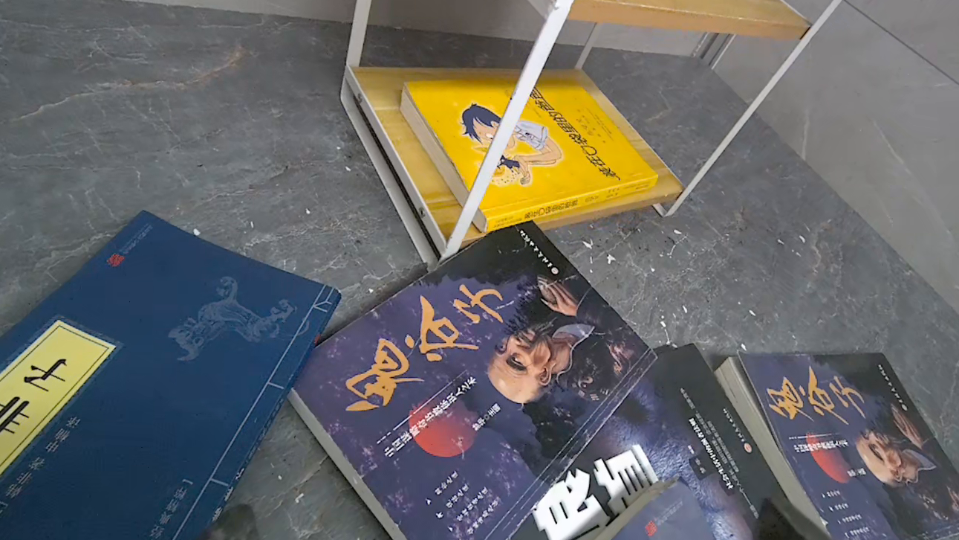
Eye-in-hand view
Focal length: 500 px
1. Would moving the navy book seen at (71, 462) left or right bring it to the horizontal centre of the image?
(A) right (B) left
(A) right
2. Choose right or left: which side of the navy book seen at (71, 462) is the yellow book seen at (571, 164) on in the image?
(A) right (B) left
(A) right
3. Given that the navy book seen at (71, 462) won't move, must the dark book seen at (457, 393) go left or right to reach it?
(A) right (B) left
(B) left
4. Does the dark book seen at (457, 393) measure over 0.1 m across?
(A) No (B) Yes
(B) Yes
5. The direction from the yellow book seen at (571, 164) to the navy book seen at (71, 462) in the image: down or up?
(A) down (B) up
(A) down
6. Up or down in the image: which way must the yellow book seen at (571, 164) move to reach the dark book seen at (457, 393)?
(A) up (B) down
(B) down
